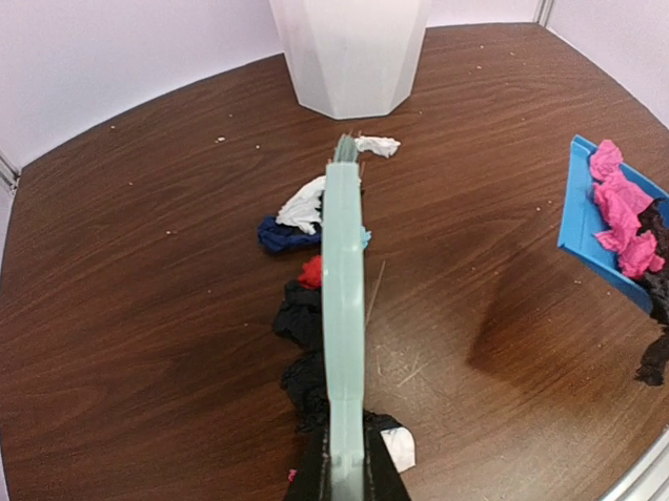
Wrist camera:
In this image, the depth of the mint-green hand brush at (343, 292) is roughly 8 centimetres.
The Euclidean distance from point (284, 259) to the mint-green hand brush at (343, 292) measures 24 centimetres.
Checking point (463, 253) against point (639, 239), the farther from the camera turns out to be point (463, 253).
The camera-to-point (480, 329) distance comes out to 28 centimetres.
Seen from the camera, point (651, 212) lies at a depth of 17 centimetres.
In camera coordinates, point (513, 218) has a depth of 33 centimetres.
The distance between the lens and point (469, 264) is 31 centimetres.
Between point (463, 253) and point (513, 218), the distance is 8 centimetres.
